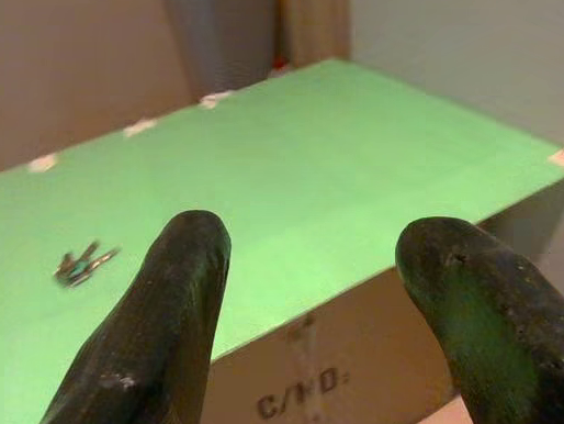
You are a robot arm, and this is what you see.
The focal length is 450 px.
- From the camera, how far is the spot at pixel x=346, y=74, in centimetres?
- 79.1 centimetres from the camera.
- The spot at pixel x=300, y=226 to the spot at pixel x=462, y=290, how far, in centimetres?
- Just about 35.5 centimetres.
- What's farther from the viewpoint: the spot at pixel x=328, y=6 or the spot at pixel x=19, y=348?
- The spot at pixel x=328, y=6 lies farther out.
